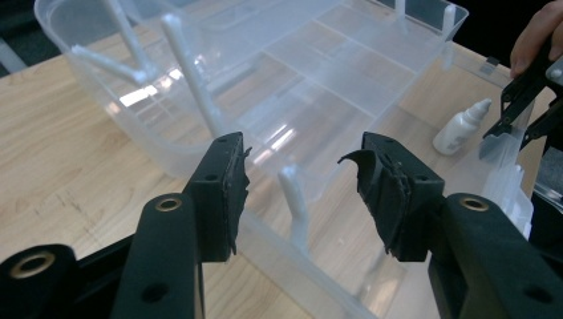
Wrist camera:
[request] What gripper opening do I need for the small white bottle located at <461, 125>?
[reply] Around 3.0 centimeters across.
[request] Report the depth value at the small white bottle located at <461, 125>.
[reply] 33.8 centimeters from the camera.
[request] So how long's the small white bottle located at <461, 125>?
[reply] Estimated 8.6 centimeters.
